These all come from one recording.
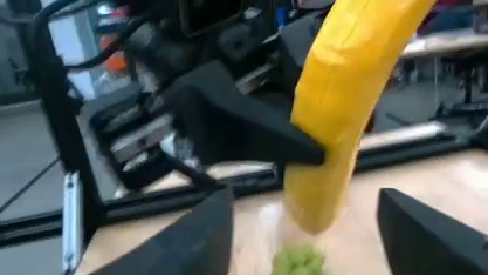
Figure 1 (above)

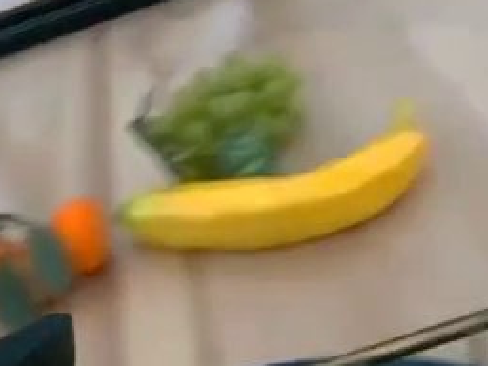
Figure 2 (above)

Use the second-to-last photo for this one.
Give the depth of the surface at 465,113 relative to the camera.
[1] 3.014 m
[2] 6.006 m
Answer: [1]
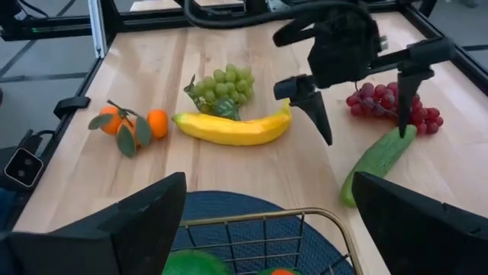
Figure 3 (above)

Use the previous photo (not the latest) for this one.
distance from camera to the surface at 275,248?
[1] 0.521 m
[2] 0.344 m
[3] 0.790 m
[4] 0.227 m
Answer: [2]
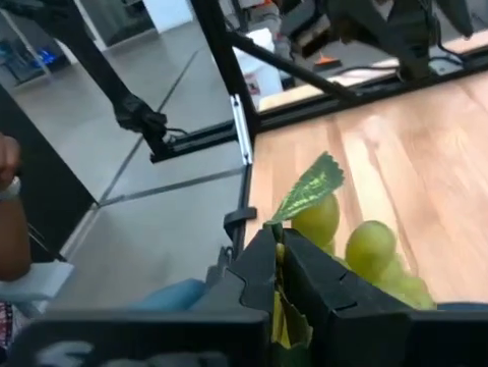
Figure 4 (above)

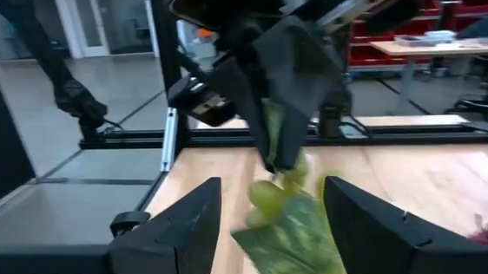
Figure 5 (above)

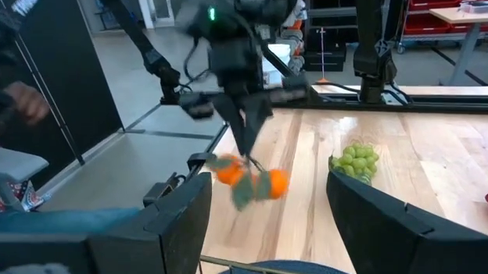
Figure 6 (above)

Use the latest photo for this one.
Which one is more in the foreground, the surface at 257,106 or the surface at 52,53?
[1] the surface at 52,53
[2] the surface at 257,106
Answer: [2]
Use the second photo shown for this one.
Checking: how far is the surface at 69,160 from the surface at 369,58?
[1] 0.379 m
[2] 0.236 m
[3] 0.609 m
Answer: [2]
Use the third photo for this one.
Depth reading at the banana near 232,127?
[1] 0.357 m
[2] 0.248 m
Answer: [1]
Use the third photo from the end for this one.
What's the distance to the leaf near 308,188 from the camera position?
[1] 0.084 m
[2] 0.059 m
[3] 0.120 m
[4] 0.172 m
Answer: [3]
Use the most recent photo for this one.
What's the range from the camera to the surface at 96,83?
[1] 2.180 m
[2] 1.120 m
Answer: [1]
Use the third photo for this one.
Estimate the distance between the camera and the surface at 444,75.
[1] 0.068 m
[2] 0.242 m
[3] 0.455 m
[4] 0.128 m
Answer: [3]
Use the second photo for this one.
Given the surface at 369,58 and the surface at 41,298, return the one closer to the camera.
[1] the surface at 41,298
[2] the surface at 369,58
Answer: [1]
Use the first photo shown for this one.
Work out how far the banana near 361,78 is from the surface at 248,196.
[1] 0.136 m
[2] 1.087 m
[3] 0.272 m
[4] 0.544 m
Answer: [4]
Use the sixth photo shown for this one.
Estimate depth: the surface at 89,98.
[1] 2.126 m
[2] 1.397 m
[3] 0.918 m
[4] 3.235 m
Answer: [1]
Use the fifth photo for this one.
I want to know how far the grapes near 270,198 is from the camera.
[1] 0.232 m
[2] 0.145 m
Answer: [2]
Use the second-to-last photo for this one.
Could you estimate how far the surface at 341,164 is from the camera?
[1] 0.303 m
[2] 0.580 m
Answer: [2]
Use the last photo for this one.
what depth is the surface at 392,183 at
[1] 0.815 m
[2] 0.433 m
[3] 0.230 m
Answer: [2]
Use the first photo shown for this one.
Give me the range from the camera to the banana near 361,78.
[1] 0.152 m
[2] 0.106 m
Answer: [1]
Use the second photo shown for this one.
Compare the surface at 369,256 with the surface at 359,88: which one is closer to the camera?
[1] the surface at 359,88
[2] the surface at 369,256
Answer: [2]
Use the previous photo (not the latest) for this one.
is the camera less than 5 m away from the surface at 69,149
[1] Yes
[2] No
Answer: [1]
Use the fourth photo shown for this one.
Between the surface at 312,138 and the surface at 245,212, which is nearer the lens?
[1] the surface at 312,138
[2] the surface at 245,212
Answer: [2]
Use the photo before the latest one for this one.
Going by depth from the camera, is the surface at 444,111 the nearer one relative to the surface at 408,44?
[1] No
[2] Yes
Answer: [1]
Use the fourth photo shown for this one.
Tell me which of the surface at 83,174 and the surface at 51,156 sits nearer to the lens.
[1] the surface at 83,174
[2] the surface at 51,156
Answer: [2]
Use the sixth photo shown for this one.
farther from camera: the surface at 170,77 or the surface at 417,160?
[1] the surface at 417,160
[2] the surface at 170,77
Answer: [2]
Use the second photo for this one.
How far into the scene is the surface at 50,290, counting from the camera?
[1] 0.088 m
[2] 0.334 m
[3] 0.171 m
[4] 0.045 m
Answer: [2]
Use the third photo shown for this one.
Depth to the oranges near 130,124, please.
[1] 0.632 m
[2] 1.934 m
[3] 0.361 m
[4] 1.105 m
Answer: [3]
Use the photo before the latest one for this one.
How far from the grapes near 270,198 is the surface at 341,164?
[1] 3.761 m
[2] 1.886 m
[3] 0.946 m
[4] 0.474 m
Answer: [4]
